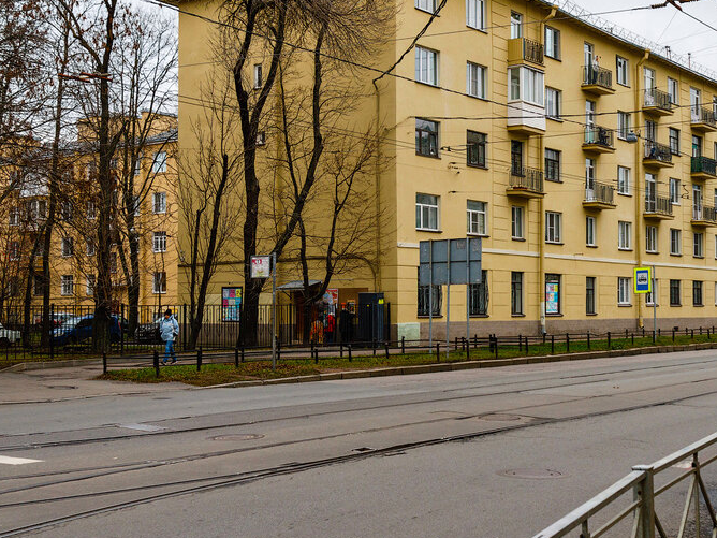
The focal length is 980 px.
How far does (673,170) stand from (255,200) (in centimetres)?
2950

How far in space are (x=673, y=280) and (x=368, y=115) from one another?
78.5 ft

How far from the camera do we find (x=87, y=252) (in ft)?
118

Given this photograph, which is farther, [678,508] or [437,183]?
[437,183]

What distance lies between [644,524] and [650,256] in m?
48.8

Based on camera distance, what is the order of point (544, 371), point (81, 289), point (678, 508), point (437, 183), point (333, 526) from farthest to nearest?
point (81, 289) > point (437, 183) > point (544, 371) > point (333, 526) > point (678, 508)

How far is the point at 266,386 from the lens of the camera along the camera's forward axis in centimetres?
2107

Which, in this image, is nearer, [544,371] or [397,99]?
[544,371]

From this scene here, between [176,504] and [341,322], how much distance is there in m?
26.9

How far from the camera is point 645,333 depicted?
156 feet

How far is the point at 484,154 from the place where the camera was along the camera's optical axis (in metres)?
40.5

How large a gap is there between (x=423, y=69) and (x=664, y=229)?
69.0 feet

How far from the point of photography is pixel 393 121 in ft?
120

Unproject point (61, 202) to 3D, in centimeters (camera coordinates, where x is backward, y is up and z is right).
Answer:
(-3106, 209, -918)

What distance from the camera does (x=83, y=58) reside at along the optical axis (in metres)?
31.8

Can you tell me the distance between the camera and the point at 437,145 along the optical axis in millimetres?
38414

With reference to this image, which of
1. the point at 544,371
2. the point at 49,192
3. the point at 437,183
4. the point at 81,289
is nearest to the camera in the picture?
the point at 544,371

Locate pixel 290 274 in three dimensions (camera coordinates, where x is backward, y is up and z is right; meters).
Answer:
(-39.67, -0.20, -2.71)

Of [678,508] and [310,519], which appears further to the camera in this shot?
[310,519]

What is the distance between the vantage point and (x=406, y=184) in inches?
1451

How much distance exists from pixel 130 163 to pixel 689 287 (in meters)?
32.8

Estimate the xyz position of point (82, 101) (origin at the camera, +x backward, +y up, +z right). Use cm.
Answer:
(-3211, 543, -889)

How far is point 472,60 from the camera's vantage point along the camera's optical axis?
39578 mm
